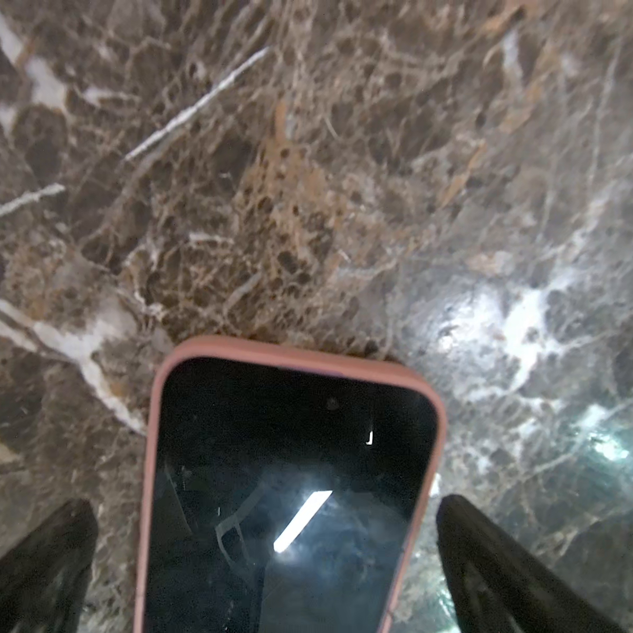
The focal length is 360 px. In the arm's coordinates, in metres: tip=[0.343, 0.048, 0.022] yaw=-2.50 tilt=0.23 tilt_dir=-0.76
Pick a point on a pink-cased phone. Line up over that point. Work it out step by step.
Pink-cased phone: at (226, 348)
Spot straight below the gripper: (263, 511)
Gap right in the picture ≈ -0.008 m
Gap up in the picture ≈ 0.043 m
Picture right, in the arm's axes = (cos(yaw), sin(yaw)) = (cos(-2.50), sin(-2.50)) = (-0.801, -0.598)
Picture up, in the arm's axes = (-sin(yaw), cos(yaw)) = (0.598, -0.801)
Move = gap right × picture right + gap up × picture up = -0.008 × (-0.801, -0.598) + 0.043 × (0.598, -0.801) = (0.032, -0.030) m
New position = tip + move = (0.343, 0.048) + (0.032, -0.030) = (0.375, 0.018) m
Length of the move = √(0.032² + (-0.030)²) = 0.044 m
Already lined up (within 0.02 m)? 0.044 ≥ 0.02, so no
